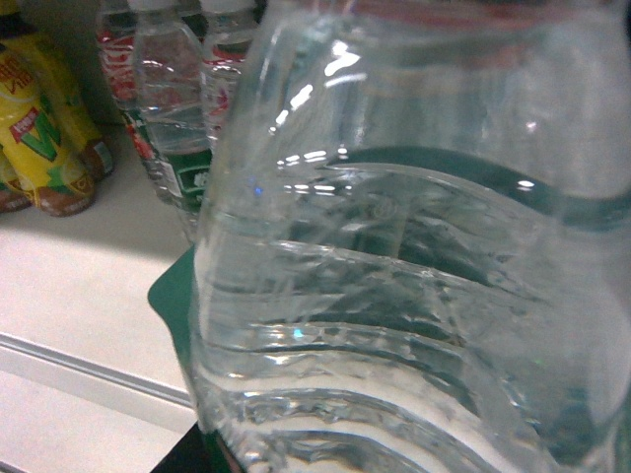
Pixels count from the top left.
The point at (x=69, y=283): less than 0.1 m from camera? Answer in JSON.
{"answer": false}
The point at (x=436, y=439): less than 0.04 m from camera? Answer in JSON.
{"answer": false}
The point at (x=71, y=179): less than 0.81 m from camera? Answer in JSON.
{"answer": true}
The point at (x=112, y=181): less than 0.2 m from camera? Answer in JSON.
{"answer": false}
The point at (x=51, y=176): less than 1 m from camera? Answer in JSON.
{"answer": true}
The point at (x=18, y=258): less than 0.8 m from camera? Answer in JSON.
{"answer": true}
